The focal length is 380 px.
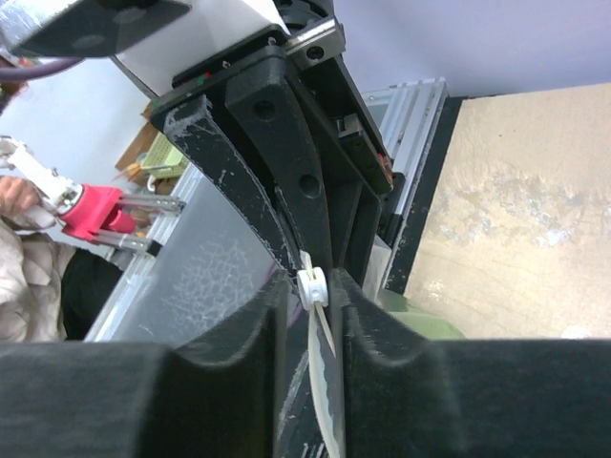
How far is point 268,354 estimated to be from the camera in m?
0.10

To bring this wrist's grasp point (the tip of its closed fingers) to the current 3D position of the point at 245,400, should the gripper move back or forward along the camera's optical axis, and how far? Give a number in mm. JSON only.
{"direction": "back", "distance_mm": 81}

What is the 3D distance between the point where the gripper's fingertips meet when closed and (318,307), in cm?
1.9

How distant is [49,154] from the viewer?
2.25 metres

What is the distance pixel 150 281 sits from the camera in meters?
0.76

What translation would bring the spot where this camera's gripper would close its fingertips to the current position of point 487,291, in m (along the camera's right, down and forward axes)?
(0.199, 0.049, 0.271)

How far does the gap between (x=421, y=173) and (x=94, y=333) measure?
71.3 centimetres

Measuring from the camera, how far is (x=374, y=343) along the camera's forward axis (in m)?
0.07

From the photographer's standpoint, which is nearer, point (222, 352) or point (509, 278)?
point (222, 352)

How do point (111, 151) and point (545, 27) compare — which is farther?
point (111, 151)

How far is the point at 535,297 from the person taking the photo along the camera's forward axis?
0.39 metres

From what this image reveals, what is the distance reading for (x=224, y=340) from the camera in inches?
3.04

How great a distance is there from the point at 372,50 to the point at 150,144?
2.27 m

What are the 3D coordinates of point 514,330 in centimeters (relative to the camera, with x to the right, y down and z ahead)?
(21.1, 10.1, 38.7)

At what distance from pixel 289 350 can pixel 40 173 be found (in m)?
0.84

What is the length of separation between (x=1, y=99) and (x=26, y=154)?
1624 millimetres

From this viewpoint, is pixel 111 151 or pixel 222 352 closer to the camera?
pixel 222 352

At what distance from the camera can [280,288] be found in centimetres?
12.5

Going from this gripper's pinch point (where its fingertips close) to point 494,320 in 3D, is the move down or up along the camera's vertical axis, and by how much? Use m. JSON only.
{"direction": "down", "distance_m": 0.077}

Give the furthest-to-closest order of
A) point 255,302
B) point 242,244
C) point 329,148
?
point 242,244 → point 329,148 → point 255,302

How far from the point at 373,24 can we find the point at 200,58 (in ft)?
1.72

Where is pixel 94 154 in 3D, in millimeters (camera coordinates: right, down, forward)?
(-1424, -523, 2425)

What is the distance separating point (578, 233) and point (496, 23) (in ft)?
0.99

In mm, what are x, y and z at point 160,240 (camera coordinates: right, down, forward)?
(-326, 15, 806)

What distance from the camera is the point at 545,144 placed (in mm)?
474

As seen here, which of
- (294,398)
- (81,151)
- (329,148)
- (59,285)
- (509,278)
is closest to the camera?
(329,148)

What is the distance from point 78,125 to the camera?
7.708ft
